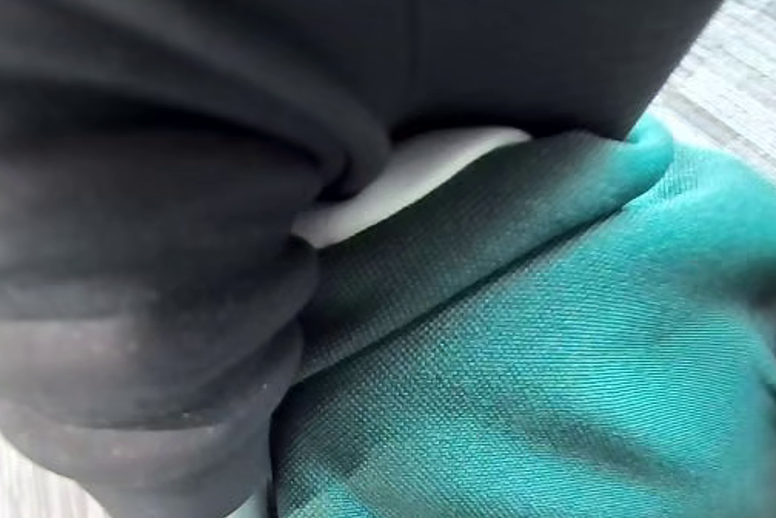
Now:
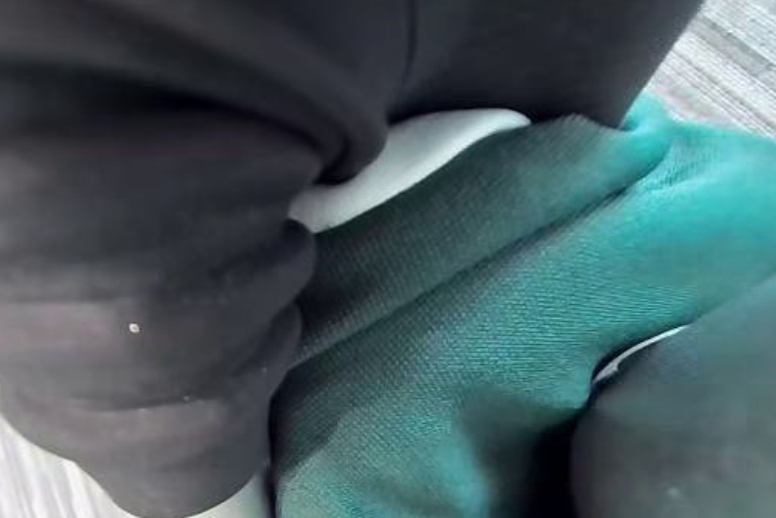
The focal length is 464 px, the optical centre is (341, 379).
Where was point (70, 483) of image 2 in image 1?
[86, 498]
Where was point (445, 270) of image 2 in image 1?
moved
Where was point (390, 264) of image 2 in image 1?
moved
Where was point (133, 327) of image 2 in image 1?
moved
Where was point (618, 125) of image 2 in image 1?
on the gripper
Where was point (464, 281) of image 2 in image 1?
moved
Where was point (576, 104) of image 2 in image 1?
on the gripper
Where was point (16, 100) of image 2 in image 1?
on the gripper
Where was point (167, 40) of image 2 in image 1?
on the gripper
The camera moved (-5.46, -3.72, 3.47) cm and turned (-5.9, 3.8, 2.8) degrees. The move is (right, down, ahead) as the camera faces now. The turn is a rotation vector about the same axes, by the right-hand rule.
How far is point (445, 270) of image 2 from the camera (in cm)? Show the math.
Same point in image 1: it moved, so can't triangulate
Depth by eye ≈ 6.7 cm
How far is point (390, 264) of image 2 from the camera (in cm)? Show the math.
Same point in image 1: it moved, so can't triangulate
Depth by eye ≈ 6.7 cm
